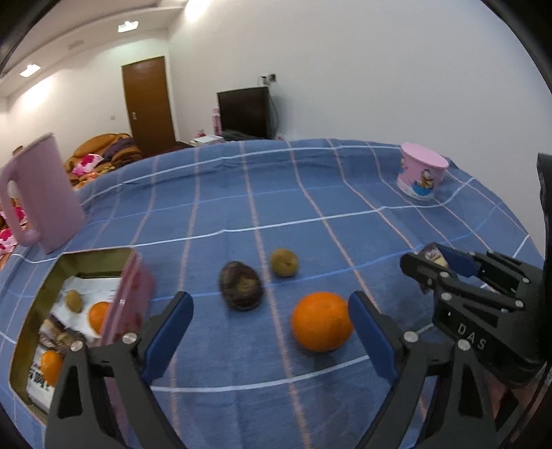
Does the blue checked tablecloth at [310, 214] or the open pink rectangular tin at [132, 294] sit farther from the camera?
blue checked tablecloth
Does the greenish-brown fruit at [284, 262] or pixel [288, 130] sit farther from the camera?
pixel [288, 130]
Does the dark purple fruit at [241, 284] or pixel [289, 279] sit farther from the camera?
pixel [289, 279]
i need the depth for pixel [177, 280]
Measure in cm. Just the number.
20.4
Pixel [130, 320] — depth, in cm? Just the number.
14.0
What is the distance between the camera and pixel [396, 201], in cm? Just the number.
31.0
